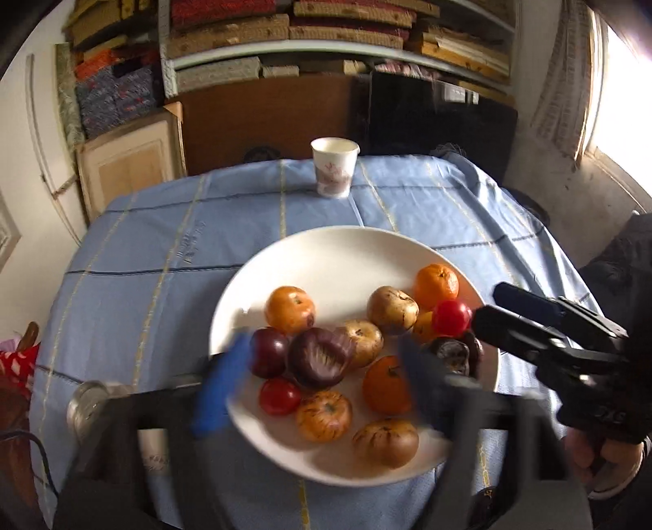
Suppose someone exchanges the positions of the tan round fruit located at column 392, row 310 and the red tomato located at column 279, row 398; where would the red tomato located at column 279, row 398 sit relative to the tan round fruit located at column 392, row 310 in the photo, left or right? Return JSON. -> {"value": "right"}
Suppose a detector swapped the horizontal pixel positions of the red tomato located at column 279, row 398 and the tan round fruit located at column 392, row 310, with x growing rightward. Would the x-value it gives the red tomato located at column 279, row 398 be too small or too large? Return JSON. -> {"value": "too large"}
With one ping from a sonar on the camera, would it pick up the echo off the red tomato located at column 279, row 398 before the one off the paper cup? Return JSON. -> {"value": "yes"}
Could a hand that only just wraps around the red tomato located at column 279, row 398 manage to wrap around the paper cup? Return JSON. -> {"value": "no"}
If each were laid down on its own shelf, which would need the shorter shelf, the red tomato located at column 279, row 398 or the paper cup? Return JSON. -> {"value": "the red tomato"}
